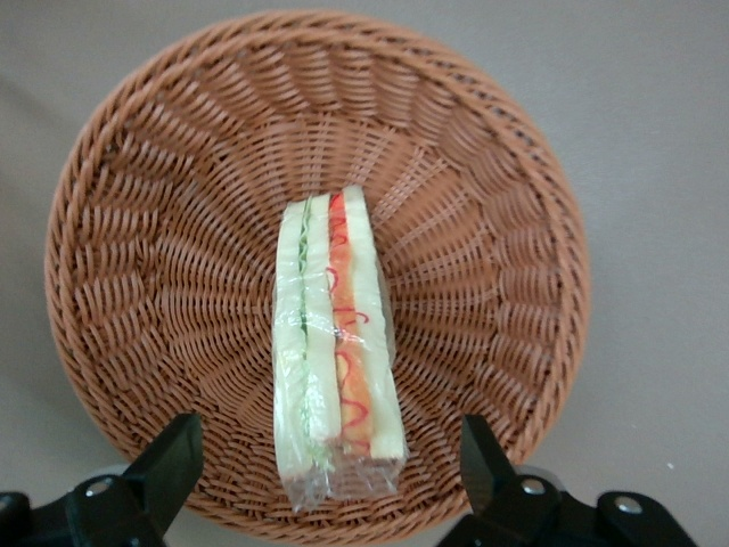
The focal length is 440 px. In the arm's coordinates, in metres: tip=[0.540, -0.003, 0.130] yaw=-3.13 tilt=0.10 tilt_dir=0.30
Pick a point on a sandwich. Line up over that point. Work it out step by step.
Sandwich: at (335, 353)
Going straight down, the gripper lands at: (338, 409)
Offset right in the picture: about -0.004 m
Offset up in the picture: about 0.016 m
Picture right, in the arm's axes = (cos(yaw), sin(yaw)) = (cos(-3.13), sin(-3.13)) = (-1.000, -0.012)
Picture up, in the arm's axes = (-sin(yaw), cos(yaw)) = (0.012, -1.000)
Move = offset right * picture right + offset up * picture up = -0.004 * (-1.000, -0.012) + 0.016 * (0.012, -1.000) = (0.004, -0.016) m
Target = tip + move = (0.540, -0.003) + (0.004, -0.016) = (0.544, -0.019) m
Length of the move = sqrt(0.004^2 + (-0.016)^2) = 0.016 m
Lined up to begin with (within 0.02 m)? 0.016 < 0.02, so yes
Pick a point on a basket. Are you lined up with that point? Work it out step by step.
Basket: at (147, 204)
Going straight down, the gripper lands at: (338, 409)
Offset right in the picture: about -0.130 m
Offset up in the picture: about 0.078 m
Picture right, in the arm's axes = (cos(yaw), sin(yaw)) = (cos(-3.13), sin(-3.13)) = (-1.000, -0.012)
Picture up, in the arm's axes = (-sin(yaw), cos(yaw)) = (0.012, -1.000)
Move = offset right * picture right + offset up * picture up = -0.130 * (-1.000, -0.012) + 0.078 * (0.012, -1.000) = (0.131, -0.076) m
Target = tip + move = (0.540, -0.003) + (0.131, -0.076) = (0.671, -0.079) m
Length of the move = sqrt(0.131^2 + (-0.076)^2) = 0.151 m
Lined up (within 0.02 m)? 0.151 >= 0.02, so no
